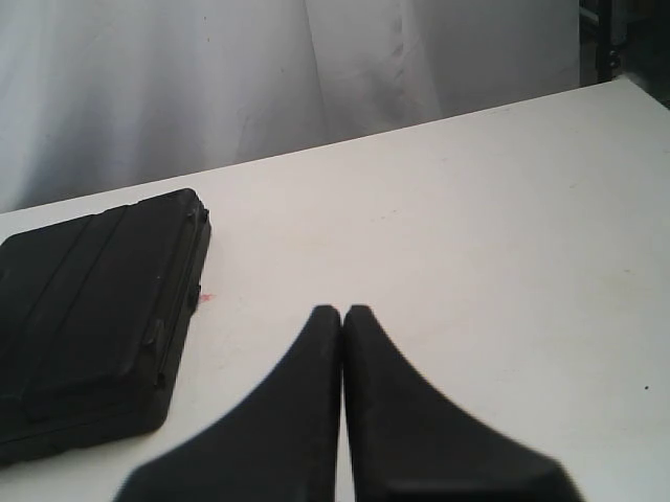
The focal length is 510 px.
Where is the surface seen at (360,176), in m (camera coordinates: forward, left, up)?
(0.591, -0.031, 0.061)

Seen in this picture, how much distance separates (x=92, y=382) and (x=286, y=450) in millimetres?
314

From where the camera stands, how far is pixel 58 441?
346mm

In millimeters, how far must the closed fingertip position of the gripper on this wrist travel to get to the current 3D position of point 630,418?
238

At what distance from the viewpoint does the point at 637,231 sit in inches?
15.85

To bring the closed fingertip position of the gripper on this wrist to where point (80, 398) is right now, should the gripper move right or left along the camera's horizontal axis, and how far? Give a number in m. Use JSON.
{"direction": "left", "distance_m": 0.163}

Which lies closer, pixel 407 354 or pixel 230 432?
pixel 230 432

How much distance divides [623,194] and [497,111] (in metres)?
0.233

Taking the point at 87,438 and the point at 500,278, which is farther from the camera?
the point at 500,278

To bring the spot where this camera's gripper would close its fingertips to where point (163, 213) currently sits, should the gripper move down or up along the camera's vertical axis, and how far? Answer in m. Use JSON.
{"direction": "up", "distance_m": 0.049}

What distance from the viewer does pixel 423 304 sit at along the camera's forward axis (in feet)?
1.290

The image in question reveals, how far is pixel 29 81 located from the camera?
0.802 meters

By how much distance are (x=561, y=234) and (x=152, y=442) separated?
344 millimetres

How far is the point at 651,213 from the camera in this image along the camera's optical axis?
415mm

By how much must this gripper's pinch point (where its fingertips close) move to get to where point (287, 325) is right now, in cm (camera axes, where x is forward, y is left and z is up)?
(29.2, 3.9, -4.3)

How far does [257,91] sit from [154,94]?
0.536ft

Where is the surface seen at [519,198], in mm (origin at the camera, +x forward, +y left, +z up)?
(477, -171, 29)

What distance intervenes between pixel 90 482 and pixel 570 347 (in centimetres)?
31.9

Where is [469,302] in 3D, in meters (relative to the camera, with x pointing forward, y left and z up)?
(0.383, -0.100, -0.054)

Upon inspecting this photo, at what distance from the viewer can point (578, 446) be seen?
10.93 inches

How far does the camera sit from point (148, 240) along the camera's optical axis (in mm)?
466

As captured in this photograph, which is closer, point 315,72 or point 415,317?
point 415,317

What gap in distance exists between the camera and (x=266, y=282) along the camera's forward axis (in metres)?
0.465

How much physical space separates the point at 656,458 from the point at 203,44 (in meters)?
0.738

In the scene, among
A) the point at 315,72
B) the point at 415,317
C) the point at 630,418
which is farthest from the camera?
the point at 315,72

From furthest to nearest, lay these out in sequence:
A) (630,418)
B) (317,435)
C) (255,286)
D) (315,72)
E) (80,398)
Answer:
(315,72) > (255,286) > (80,398) > (630,418) > (317,435)

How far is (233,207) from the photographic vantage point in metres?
0.603
